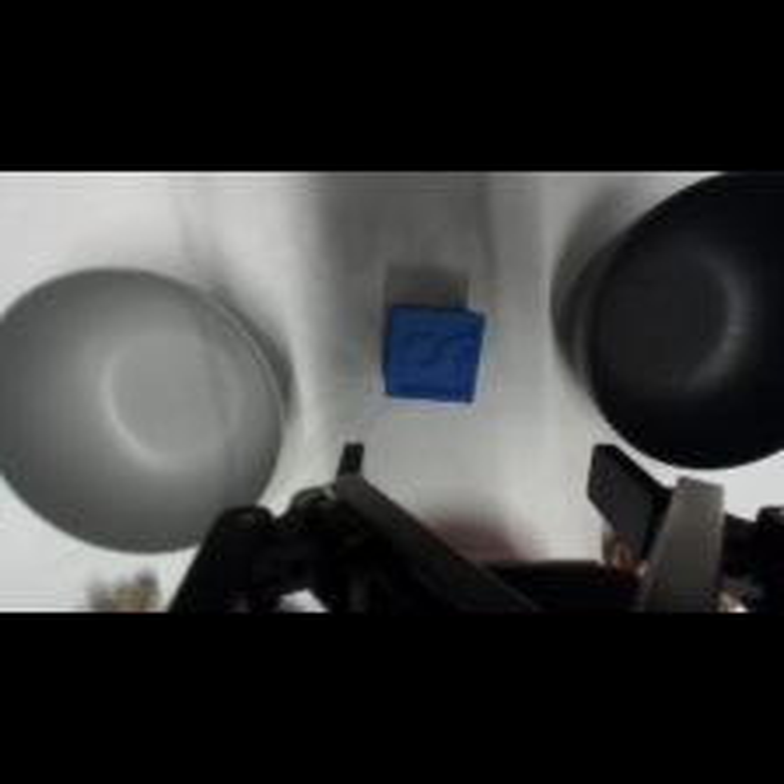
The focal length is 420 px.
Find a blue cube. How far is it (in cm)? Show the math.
Pixel: (432, 355)
Endpoints: (390, 351), (478, 359)
Size in pixels = √((478 - 390)² + (359 - 351)²) = 88 px
Real size ≈ 5.4 cm
Depth = focal length · real size / size in pixels = 420 · 5.4 / 88 = 25.8 cm
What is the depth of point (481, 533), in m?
0.341
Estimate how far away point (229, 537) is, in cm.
9.3
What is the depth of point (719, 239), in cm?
28.9
